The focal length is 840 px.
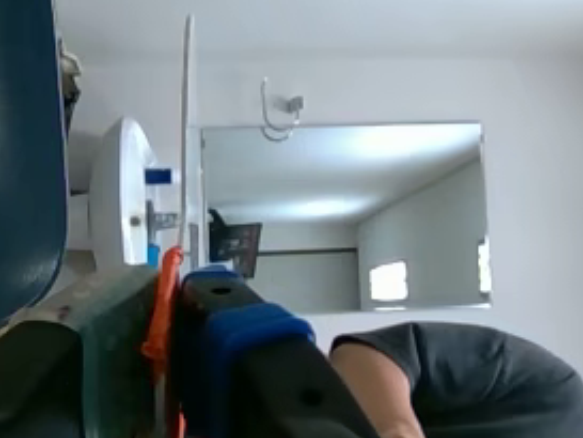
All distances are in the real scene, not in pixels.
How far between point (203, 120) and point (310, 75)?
387mm

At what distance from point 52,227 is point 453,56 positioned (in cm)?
241.1

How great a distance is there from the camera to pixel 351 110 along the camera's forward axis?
284.6cm

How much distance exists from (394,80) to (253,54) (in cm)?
47.8

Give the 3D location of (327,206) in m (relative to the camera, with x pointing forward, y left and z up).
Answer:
(3.426, -0.143, 0.048)

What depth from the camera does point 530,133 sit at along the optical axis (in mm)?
2855

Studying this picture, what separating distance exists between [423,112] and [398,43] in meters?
0.251

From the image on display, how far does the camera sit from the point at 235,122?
111.74 inches

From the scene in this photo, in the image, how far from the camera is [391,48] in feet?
9.141

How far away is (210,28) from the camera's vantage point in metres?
2.595

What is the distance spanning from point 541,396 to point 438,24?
1.677 meters

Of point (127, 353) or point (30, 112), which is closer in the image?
point (127, 353)

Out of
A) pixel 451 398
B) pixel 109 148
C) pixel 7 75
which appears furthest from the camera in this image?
pixel 109 148

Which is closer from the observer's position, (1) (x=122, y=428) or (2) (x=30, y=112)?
(1) (x=122, y=428)

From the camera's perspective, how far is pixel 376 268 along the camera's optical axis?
3.308 m

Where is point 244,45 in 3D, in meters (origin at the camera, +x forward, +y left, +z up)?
(2.739, 0.155, 0.555)

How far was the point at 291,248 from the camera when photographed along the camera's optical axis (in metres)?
3.299

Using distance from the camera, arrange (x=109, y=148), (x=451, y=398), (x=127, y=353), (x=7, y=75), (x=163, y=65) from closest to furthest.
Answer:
(x=127, y=353), (x=7, y=75), (x=451, y=398), (x=109, y=148), (x=163, y=65)

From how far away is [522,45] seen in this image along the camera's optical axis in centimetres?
279.4

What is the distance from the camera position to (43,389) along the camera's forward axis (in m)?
0.090

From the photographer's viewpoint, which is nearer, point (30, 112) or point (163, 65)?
point (30, 112)

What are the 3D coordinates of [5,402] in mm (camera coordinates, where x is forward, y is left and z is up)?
(86, 30, -19)

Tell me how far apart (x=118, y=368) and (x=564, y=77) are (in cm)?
295.9
